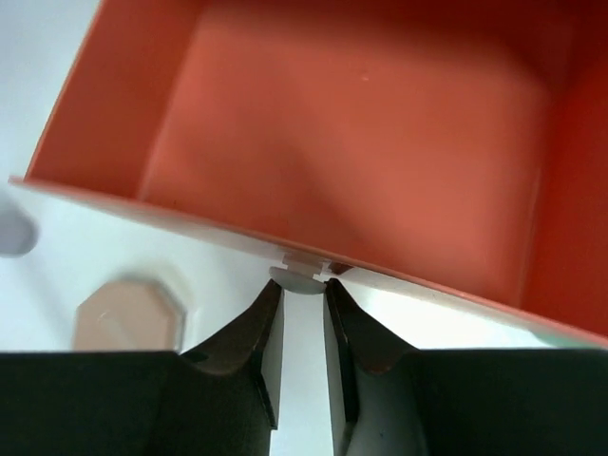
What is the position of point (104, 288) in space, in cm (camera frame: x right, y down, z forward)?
(-13.4, 3.6, 24.1)

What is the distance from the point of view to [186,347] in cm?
25.7

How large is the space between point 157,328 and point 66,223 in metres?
0.117

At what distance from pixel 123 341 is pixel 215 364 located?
199 mm

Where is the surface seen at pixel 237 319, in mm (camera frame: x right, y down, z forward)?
(-20, 23, 101)

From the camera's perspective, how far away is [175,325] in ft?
0.802

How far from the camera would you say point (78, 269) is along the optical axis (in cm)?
27.2

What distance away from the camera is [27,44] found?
11.77 inches

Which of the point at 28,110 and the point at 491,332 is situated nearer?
the point at 491,332

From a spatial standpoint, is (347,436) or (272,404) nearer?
(347,436)

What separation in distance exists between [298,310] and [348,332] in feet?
0.543

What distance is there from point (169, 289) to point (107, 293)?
0.039 m

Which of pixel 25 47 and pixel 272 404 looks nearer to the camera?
pixel 272 404

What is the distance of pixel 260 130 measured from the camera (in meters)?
0.179

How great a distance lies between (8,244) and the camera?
27.8 centimetres

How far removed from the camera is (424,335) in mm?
242

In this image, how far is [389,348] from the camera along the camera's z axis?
0.261ft
